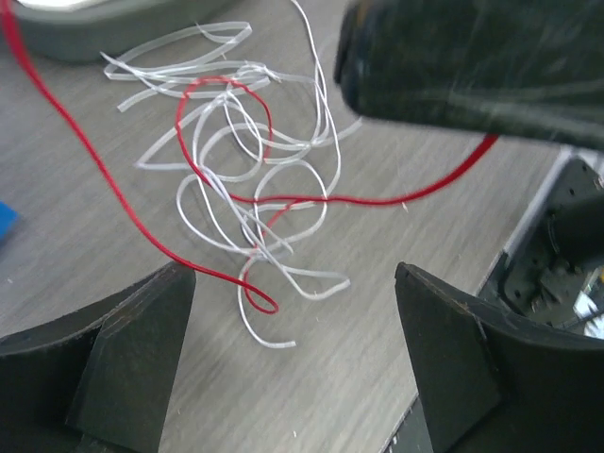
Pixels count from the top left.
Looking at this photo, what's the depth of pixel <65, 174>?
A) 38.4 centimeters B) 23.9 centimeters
B)
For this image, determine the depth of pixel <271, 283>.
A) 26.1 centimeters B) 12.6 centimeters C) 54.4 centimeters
A)
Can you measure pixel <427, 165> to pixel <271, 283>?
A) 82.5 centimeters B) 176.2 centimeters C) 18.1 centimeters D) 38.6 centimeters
C)
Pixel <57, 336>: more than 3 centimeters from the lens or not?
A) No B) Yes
B)
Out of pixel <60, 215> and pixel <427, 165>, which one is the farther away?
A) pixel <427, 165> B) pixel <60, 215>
A)
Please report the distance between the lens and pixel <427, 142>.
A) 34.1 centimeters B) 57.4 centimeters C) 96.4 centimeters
A)
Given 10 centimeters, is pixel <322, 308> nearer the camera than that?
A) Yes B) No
B)
